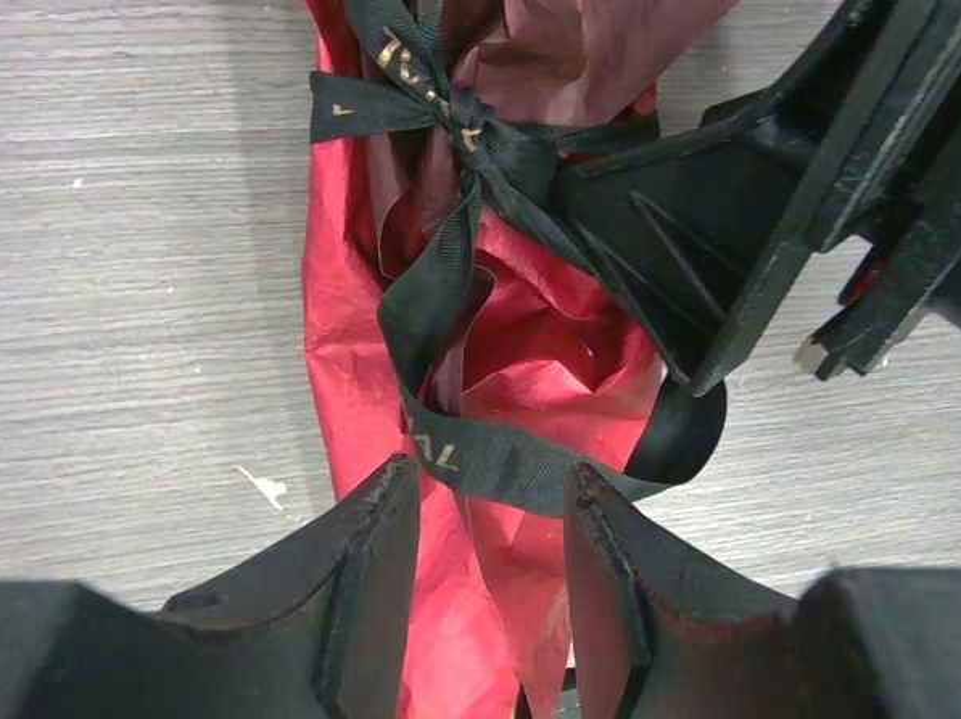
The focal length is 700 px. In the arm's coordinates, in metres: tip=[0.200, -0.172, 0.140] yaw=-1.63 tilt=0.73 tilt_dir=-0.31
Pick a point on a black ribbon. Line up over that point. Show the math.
Black ribbon: pixel (491, 459)
Going straight down, the gripper lands at: (460, 435)
Offset right in the image: about 0.008 m
Offset up in the image: about -0.008 m
Image right, in the arm's axes = (cos(yaw), sin(yaw)) = (cos(-1.63), sin(-1.63)) = (-0.059, -0.998)
Image up, in the arm's axes = (-sin(yaw), cos(yaw)) = (0.998, -0.059)
Move = offset right * image right + offset up * image up = 0.008 * (-0.059, -0.998) + (-0.008) * (0.998, -0.059) = (-0.008, -0.008) m
Target = tip + move = (0.200, -0.172) + (-0.008, -0.008) = (0.192, -0.180) m
Length of the move = sqrt((-0.008)^2 + (-0.008)^2) = 0.011 m
Already lined up (within 0.02 m)? 0.011 < 0.02, so yes
